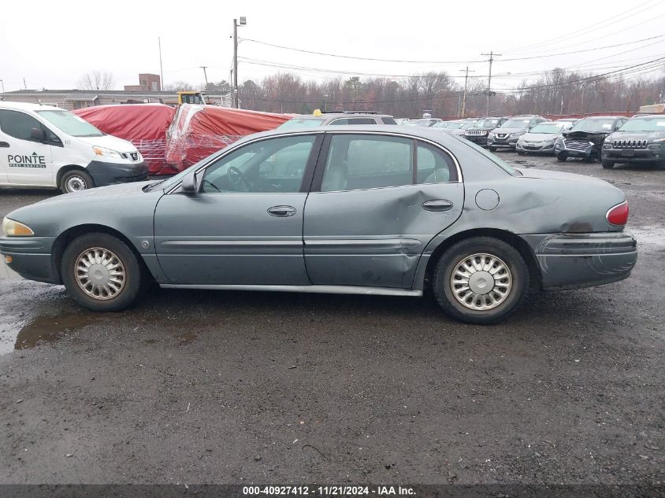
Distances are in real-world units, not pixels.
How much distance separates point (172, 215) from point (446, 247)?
87.1 inches

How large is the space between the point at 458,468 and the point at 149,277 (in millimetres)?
3115

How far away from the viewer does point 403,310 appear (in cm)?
459

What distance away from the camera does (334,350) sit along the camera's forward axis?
3.82 m

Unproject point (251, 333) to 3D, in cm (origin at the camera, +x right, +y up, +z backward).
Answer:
(-62, -65, -413)

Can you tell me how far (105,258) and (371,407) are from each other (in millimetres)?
2717

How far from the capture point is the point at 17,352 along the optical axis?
12.7ft

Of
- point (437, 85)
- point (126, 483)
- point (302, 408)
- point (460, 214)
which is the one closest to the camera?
point (126, 483)

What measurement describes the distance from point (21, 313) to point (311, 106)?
6499cm

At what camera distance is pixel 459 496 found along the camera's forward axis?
237cm

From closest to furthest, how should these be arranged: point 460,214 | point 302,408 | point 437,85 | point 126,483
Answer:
point 126,483
point 302,408
point 460,214
point 437,85

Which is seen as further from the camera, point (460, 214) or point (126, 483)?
point (460, 214)

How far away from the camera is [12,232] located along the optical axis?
4623 millimetres

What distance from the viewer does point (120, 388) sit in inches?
131

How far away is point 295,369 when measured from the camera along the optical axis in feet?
11.7

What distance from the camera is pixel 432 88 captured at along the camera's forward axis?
75802mm

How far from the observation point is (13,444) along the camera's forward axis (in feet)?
9.08

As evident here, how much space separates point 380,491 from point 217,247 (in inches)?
96.9

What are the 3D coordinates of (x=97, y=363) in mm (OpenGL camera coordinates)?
(-1608, -781, -3675)

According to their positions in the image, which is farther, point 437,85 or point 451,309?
point 437,85

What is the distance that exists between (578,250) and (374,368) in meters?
1.83

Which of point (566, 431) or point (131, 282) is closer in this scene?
point (566, 431)

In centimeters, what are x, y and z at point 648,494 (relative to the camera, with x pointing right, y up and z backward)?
(138, -108, -235)
